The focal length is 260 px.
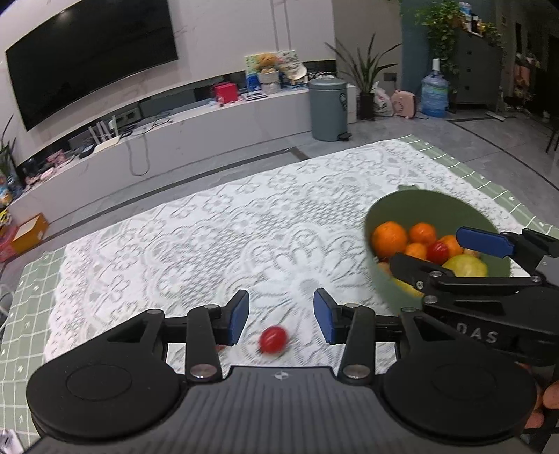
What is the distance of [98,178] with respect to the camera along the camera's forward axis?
4.583ft

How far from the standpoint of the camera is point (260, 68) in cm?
158.4

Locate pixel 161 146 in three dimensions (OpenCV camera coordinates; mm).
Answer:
(-755, -554, 1470)

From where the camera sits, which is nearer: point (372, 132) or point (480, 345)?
point (480, 345)

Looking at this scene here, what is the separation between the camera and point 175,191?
140.3 cm

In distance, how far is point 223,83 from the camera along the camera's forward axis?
5.262 ft

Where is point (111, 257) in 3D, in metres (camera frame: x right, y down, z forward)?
(-0.320, 0.046, 0.420)

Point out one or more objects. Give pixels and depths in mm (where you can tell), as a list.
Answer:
- green bowl (433, 206): 335 mm
- small red tomato (273, 339): 263 mm
- yellow-green fruit (466, 265): 252 mm
- white lace cloth (217, 244)

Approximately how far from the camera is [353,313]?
103mm

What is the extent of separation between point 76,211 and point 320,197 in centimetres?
178.9

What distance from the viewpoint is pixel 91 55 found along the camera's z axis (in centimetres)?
101.4

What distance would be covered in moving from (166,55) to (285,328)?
173.3 centimetres

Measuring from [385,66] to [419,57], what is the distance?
0.870 metres

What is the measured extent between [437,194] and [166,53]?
1712mm

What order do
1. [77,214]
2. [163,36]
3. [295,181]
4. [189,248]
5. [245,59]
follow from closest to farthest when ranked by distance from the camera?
[189,248], [295,181], [163,36], [77,214], [245,59]

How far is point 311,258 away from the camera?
37.5 centimetres

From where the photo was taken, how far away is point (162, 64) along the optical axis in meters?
1.346

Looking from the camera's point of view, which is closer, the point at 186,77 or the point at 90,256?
the point at 90,256
